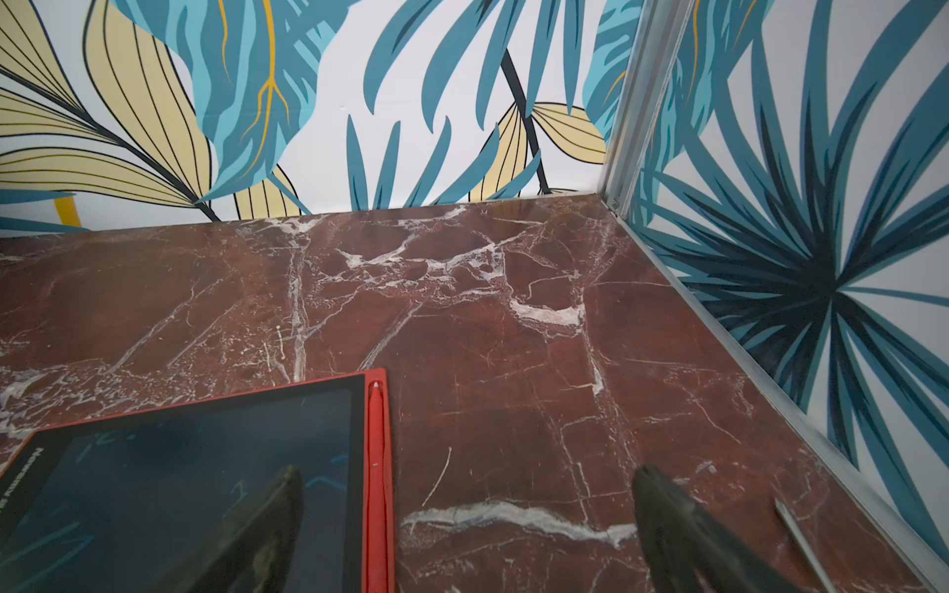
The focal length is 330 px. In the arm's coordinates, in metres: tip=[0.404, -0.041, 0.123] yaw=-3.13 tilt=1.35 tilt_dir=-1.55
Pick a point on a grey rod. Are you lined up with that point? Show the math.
Grey rod: at (803, 544)
Where the gripper would land if lowered vertically: (468, 585)
Offset right in the image: about 0.173 m
Offset up in the image: about 0.017 m
Image right, in the arm's axes = (cos(yaw), sin(yaw)) = (cos(-3.13), sin(-3.13)) = (-1.000, -0.012)
Image up, in the arm's axes = (-sin(yaw), cos(yaw)) = (0.012, -1.000)
Move = offset right * image right + offset up * image up = 0.173 * (-1.000, -0.012) + 0.017 * (0.012, -1.000) = (-0.173, -0.019) m
New position = tip + move = (0.404, -0.041) + (-0.173, -0.019) = (0.231, -0.060) m
Distance to move = sqrt((-0.173)^2 + (-0.019)^2) = 0.174 m
Lined up (within 0.02 m)? 0.174 >= 0.02, so no
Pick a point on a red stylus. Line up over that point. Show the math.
Red stylus: at (375, 462)
Where the gripper would land if lowered vertically: (468, 585)
Offset right in the image: about -0.056 m
Offset up in the image: about 0.053 m
Image right, in the arm's axes = (cos(yaw), sin(yaw)) = (cos(-3.13), sin(-3.13)) = (-1.000, -0.012)
Image up, in the arm's axes = (-sin(yaw), cos(yaw)) = (0.012, -1.000)
Move = offset right * image right + offset up * image up = -0.056 * (-1.000, -0.012) + 0.053 * (0.012, -1.000) = (0.057, -0.052) m
New position = tip + move = (0.404, -0.041) + (0.057, -0.052) = (0.461, -0.093) m
Distance to move = sqrt(0.057^2 + (-0.052)^2) = 0.077 m
Already lined up (within 0.02 m)? 0.077 >= 0.02, so no
